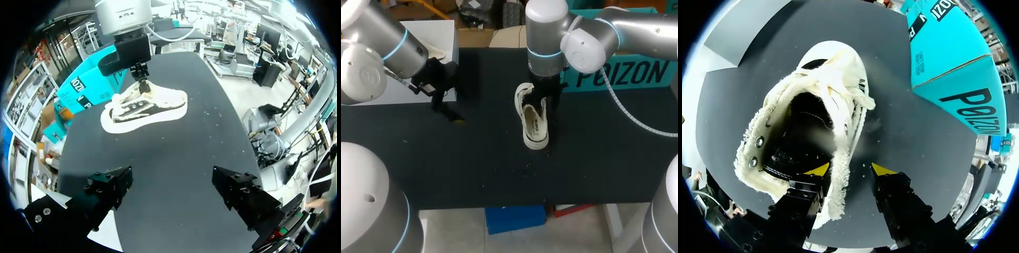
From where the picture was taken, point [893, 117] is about 0.16 meters away.
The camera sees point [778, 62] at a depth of 0.14 meters.
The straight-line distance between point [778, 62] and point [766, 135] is 0.15 meters.
